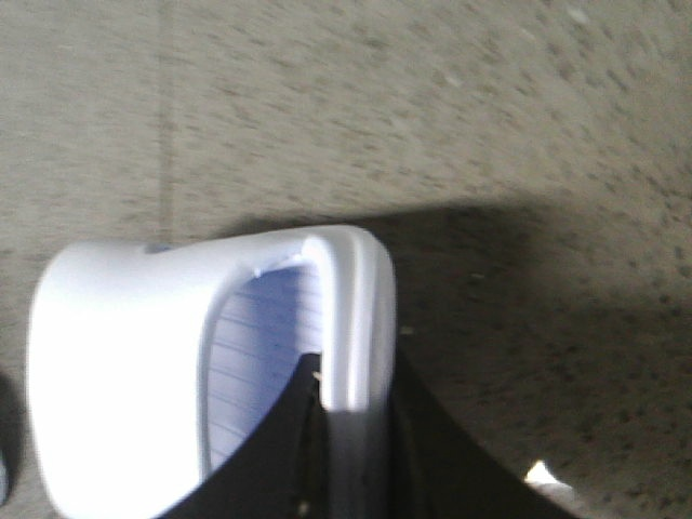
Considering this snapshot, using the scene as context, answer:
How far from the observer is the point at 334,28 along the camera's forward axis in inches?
8.34

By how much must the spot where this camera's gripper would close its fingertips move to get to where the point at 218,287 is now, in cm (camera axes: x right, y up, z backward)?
(-3.4, 2.2, -1.7)

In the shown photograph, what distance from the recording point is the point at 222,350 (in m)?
0.16

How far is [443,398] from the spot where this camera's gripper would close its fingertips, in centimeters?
6.4

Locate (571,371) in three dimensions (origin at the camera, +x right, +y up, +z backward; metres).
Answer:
(0.065, -0.035, -0.151)

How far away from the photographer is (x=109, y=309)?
0.15 meters

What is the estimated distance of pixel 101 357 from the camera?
0.14 metres

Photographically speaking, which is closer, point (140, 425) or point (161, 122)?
point (140, 425)

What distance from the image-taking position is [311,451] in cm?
8.1

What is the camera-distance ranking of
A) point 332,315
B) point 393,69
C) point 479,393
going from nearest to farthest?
1. point 332,315
2. point 479,393
3. point 393,69

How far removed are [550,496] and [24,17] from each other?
41.5 cm

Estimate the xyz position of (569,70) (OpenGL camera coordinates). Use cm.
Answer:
(6.8, 5.3, -16.0)

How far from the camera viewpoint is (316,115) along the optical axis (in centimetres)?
21.3

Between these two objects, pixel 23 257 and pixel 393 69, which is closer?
pixel 393 69

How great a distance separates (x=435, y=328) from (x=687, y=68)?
10.2 cm

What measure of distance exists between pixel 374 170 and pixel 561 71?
0.225 feet

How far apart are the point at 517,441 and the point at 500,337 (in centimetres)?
3.0

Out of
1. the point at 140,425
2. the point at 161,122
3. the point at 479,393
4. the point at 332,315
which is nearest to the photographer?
the point at 332,315

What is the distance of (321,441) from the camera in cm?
8.8

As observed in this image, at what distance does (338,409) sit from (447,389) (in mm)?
88

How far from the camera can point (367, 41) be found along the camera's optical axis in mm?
203

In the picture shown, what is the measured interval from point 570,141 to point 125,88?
0.23 metres

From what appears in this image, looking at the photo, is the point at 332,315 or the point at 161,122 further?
the point at 161,122

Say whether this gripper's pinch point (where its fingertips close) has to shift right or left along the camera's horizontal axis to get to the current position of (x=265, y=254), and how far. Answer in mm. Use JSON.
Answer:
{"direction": "left", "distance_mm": 22}

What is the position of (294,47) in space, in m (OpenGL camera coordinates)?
(-0.020, 0.083, -0.223)

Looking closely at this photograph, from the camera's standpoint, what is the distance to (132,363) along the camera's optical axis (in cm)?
14.2

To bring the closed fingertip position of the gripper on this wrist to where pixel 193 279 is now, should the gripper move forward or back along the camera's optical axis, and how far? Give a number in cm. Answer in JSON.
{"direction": "forward", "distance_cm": 2.2}
